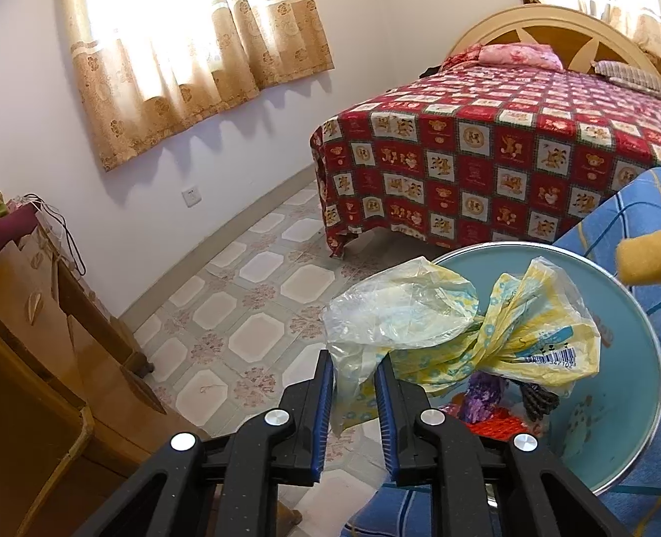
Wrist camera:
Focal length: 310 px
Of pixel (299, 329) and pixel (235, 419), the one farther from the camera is pixel (299, 329).
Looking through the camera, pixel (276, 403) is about 84 centimeters away.
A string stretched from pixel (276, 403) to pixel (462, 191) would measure 80 centimeters.
